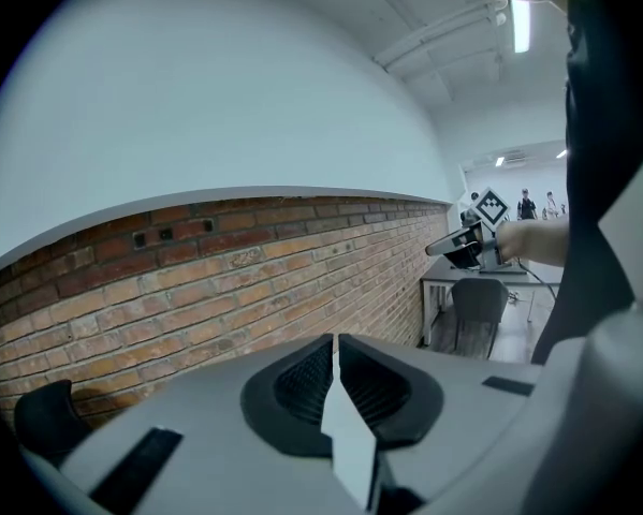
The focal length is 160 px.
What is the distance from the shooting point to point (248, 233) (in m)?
0.488

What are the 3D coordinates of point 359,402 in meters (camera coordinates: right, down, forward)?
(0.022, 0.091, 0.080)

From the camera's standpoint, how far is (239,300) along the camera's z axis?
46.5 cm

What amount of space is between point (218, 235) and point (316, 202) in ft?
1.268

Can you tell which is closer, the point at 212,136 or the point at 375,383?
the point at 375,383

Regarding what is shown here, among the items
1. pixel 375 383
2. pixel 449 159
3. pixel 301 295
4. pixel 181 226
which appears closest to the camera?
pixel 375 383

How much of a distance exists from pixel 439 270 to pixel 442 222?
1.122 meters

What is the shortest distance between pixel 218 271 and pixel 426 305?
5.347 ft

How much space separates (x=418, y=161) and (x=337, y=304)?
1.275 metres

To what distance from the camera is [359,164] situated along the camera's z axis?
599 mm

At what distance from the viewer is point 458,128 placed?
1689mm

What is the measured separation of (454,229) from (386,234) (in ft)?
7.144

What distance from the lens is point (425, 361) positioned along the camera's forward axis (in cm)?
6.4

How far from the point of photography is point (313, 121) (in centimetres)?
46.4

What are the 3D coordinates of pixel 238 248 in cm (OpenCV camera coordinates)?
(-25.2, -2.8, 46.9)

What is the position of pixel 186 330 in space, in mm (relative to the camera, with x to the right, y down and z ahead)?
(-383, 206, 363)

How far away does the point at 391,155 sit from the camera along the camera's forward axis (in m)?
0.784

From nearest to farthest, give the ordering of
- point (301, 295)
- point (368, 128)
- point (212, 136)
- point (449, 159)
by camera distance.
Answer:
point (212, 136)
point (301, 295)
point (368, 128)
point (449, 159)

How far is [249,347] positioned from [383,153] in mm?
1038

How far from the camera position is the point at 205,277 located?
0.409 metres

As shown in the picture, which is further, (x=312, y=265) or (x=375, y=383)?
(x=312, y=265)

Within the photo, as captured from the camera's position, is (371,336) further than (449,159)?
No

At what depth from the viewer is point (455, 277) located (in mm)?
1100
